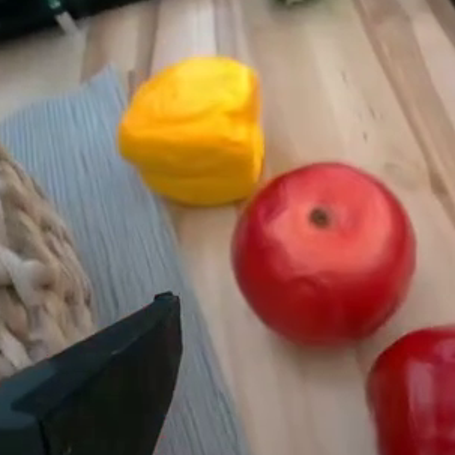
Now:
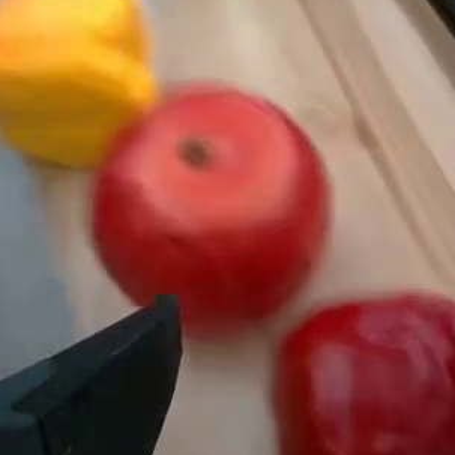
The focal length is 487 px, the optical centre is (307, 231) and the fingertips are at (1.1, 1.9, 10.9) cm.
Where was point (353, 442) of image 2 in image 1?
[437, 437]
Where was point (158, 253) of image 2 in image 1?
[291, 291]
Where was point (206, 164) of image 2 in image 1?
[326, 224]
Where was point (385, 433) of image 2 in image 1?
out of view
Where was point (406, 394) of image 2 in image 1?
out of view
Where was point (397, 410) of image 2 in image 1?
out of view
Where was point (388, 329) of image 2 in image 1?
out of view
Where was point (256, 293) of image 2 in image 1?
[357, 321]
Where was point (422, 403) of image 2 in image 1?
out of view
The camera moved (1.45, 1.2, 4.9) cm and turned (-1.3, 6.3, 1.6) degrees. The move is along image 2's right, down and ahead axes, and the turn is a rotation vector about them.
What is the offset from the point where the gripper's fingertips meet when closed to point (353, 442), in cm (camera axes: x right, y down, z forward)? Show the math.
In image 1: (437, 437)
Lens distortion: small
Corrected for the turn = (437, 437) rotated by (1.3, -6.3, -1.6) degrees = (385, 417)
Shift in x = 385 − 353 = 32 px
Pixels from centre = 385 − 307 = 78 px
Depth = (focal length × move right − pixels from centre × move ahead) ÷ shift = (487 × 1.45 − 78 × 4.9) ÷ 32 = (706.15 − 382.2) ÷ 32 = 323.95 ÷ 32 = 10.1 cm
Right of the camera = (x − centre x) × depth ÷ focal length = (353 − 307) × 10.1 ÷ 487 = 1.0 cm
Down from the camera = (y − centre y) × depth ÷ focal length = (442 − 231) × 10.1 ÷ 487 = 4.4 cm
From the fingertips = (right, down, depth) − fingertips = (1.0, 4.4, 10.1) − (1.1, 1.9, 10.9) = (-0.1, 2.5, -0.8) cm
Would closing now pinch that exact spot? no
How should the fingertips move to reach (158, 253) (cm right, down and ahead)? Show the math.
In image 1: (291, 291)
Lens distortion: small
Corrected for the turn = (291, 291) rotated by (1.3, -6.3, -1.6) degrees = (239, 281)
Shift in x = 239 − 158 = 81 px
Pixels from centre = 239 − 307 = -68 px
Depth = (focal length × move right − pixels from centre × move ahead) ÷ shift = (487 × 1.45 − (-68) × 4.9) ÷ 81 = (706.15 − (-333.2)) ÷ 81 = 1039.35 ÷ 81 = 12.8 cm
Right of the camera = (x − centre x) × depth ÷ focal length = (158 − 307) × 12.8 ÷ 487 = -3.9 cm
Down from the camera = (y − centre y) × depth ÷ focal length = (253 − 231) × 12.8 ÷ 487 = 0.6 cm
From the fingertips = (right, down, depth) − fingertips = (-3.9, 0.6, 12.8) − (1.1, 1.9, 10.9) = (-5.0, -1.3, 1.9) cm
Would closing now pinch that exact spot? no
